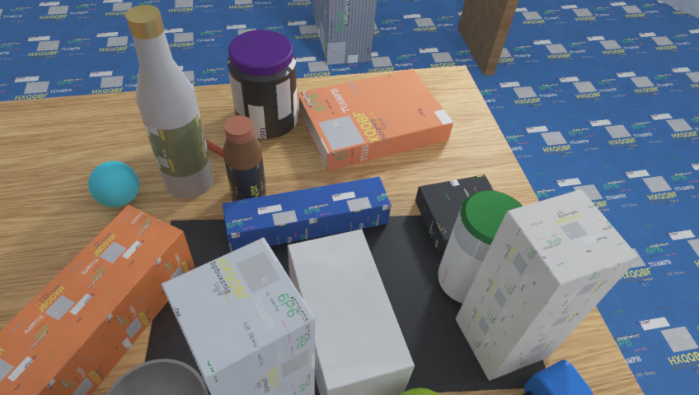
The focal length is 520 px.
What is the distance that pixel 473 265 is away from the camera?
50.0 cm

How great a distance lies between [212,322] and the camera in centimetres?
31.0

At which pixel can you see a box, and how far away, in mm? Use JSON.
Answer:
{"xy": [541, 281], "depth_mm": 383}

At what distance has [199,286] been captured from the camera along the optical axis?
1.065ft

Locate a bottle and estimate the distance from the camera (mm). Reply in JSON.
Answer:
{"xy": [243, 160], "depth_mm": 562}

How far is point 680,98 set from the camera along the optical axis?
185.4 centimetres

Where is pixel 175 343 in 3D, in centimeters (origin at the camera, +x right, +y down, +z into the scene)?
(-17.3, 14.5, 51.5)

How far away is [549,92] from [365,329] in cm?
161.4

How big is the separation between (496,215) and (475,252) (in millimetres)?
40

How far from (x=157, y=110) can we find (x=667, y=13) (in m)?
2.41

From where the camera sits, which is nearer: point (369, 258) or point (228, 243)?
point (369, 258)

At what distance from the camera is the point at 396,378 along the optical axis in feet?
1.49

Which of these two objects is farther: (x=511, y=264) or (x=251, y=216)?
(x=251, y=216)

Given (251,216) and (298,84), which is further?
(298,84)

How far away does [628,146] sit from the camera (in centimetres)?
168.0

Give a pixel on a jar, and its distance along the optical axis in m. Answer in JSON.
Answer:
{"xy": [264, 81], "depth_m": 0.622}

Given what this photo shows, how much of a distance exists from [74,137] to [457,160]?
0.51 meters

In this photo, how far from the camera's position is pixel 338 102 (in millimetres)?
709

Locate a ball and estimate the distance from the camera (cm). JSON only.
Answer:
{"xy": [113, 183], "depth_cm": 58.0}

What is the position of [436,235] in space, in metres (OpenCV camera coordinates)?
(0.100, 0.044, 0.597)

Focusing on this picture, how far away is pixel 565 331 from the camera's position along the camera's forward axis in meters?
0.47
